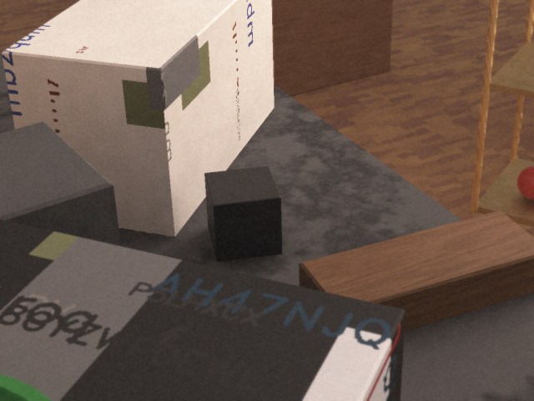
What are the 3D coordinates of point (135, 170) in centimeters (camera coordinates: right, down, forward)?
(-5.2, -1.2, 38.1)

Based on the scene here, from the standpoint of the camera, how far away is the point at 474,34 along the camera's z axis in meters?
2.98

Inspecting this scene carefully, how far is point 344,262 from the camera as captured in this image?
342 mm

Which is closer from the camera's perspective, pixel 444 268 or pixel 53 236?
pixel 53 236

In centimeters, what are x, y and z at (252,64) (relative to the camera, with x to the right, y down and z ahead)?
(-0.7, -6.4, 45.3)

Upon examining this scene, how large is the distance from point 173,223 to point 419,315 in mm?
110

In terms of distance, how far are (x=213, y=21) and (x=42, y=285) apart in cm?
19.0

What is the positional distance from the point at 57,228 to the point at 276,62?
2279 mm

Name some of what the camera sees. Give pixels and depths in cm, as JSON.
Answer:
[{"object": "box", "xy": [148, 94], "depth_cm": 36.1}]

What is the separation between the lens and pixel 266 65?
1.553ft

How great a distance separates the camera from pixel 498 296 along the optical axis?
345mm

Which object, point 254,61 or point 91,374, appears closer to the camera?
point 91,374

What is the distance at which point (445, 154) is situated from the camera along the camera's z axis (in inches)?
90.82

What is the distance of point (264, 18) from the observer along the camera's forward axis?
461mm

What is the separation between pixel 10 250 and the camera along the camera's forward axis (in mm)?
252

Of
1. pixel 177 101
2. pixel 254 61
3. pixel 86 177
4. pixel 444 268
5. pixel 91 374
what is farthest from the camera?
pixel 254 61

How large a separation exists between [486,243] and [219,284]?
147 mm

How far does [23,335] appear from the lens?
0.22 meters
